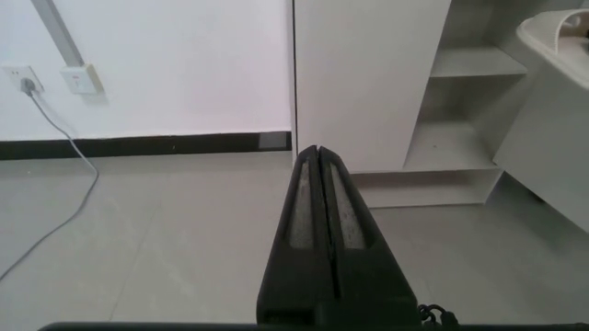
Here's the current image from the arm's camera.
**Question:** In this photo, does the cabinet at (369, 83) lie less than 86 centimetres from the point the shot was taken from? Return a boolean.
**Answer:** true

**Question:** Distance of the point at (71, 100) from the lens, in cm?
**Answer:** 91.5 centimetres.

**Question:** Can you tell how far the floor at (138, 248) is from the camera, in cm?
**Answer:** Roughly 78.4 centimetres from the viewpoint.

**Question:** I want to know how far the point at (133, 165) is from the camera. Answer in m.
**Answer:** It's about 1.001 metres away.

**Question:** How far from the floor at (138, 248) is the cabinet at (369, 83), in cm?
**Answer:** 69.6 centimetres

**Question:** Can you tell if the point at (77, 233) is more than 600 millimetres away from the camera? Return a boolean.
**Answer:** true

